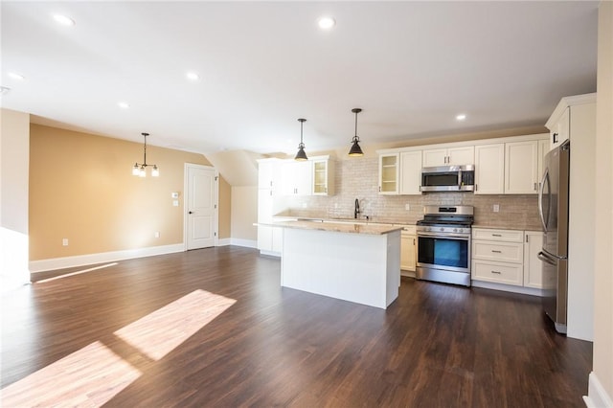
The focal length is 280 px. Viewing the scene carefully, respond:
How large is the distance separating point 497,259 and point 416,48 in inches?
138

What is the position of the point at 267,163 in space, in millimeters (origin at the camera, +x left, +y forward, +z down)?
(958, 7012, -1005)

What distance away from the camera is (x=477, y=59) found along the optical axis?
2.54 m

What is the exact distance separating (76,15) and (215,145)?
177 inches

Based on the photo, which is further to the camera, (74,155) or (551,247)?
(74,155)

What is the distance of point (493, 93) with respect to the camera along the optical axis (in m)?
3.28

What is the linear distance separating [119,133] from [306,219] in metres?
4.16

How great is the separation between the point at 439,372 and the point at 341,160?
4.81 metres

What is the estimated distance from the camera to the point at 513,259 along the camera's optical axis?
4199 millimetres

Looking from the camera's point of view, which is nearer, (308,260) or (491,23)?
(491,23)

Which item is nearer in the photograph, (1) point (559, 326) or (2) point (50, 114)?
(1) point (559, 326)

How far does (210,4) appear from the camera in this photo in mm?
1873

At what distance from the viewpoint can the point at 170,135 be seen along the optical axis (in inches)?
221

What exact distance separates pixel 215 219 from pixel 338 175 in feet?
12.5

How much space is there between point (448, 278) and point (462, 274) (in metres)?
0.21

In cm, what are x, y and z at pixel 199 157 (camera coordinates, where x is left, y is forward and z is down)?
(288, 764, -125)

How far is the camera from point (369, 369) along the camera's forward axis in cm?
223

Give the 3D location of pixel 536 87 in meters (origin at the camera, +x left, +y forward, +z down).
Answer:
(-2.52, 3.11, -1.27)

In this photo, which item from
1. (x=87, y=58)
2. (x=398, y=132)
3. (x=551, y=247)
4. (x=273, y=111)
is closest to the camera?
(x=87, y=58)

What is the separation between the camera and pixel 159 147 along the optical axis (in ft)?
22.0

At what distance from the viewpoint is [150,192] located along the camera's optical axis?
6602 mm

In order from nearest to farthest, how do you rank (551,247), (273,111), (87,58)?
(87,58), (551,247), (273,111)

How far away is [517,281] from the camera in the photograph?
4.17m
